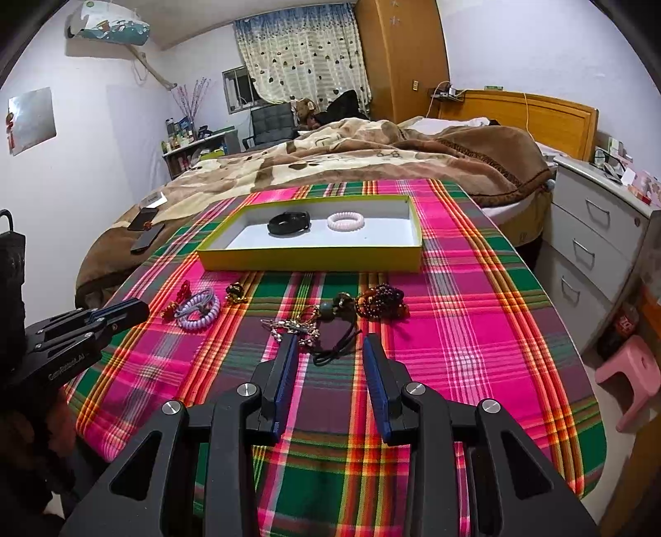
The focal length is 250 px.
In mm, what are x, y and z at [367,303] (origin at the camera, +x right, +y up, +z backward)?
(35, -24, -229)

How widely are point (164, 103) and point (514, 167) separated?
315.7 cm

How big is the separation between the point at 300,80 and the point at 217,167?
167.5 centimetres

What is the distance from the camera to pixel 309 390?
0.173 metres

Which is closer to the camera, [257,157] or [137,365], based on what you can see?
[137,365]

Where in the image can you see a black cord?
[336,349]

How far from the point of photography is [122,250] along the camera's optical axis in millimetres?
590

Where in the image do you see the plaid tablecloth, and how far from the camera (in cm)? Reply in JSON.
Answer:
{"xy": [475, 298], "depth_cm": 22.1}

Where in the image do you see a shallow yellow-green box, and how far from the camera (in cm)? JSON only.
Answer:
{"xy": [310, 260], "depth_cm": 27.9}

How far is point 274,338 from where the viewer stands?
0.716ft

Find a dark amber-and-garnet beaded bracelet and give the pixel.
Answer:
(382, 304)

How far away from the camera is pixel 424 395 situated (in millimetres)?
76

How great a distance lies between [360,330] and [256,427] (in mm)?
152

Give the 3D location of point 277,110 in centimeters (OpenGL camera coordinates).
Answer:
(-52.8, 173.8, -220.0)

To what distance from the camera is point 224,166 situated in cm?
131.5

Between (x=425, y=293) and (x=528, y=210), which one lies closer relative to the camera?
(x=425, y=293)

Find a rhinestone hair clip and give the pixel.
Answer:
(291, 329)

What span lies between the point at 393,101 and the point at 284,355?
2214 mm

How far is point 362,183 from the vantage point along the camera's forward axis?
52.8cm

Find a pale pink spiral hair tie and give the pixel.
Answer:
(345, 222)

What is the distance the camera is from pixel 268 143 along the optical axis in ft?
7.336

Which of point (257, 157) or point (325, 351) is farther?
point (257, 157)

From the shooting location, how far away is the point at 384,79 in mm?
1654
